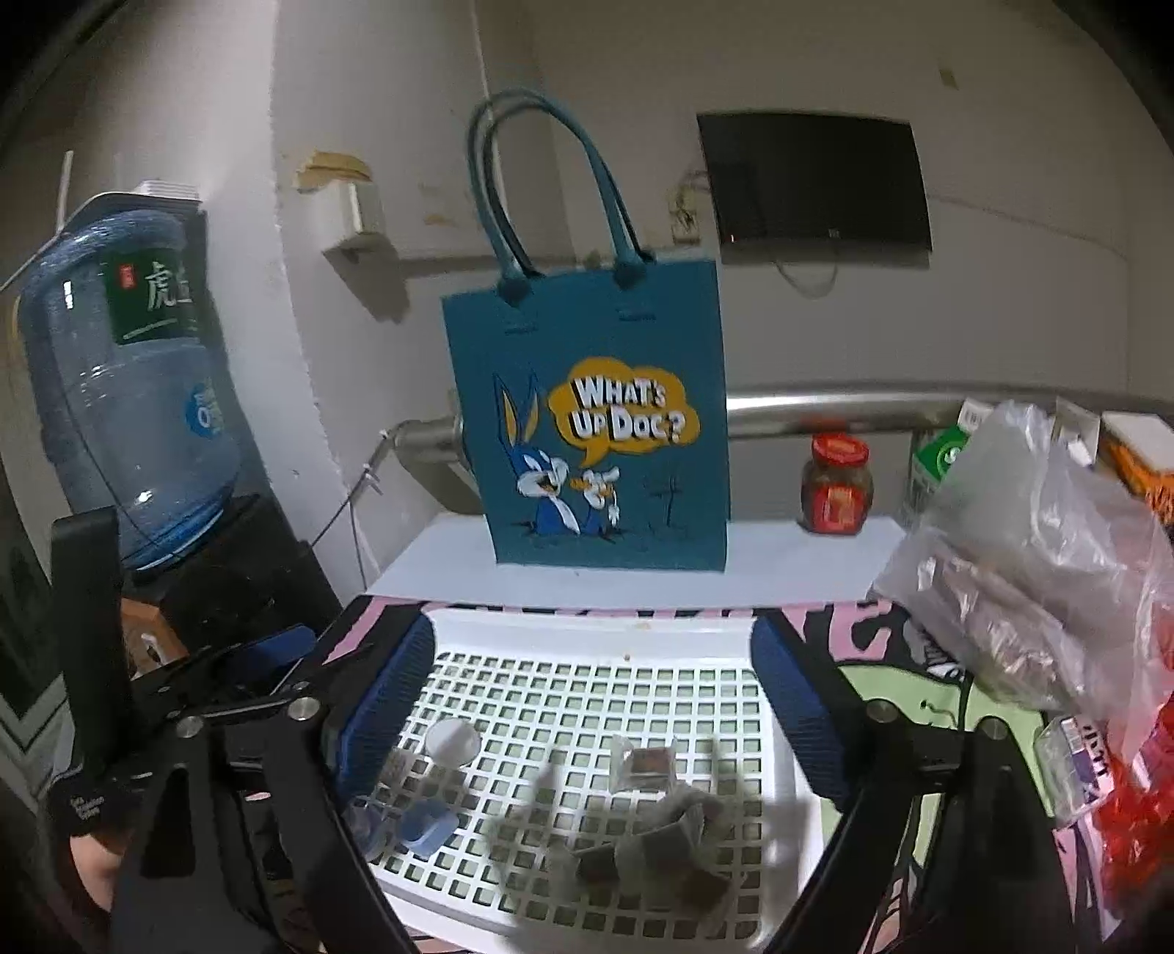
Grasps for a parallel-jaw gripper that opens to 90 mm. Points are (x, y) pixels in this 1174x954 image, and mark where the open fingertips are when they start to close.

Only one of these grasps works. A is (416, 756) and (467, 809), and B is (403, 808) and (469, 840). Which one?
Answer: B

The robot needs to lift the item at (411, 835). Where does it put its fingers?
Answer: [[405, 858], [456, 802]]

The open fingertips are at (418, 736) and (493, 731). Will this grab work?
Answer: Yes

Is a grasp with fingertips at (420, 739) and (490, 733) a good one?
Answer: Yes

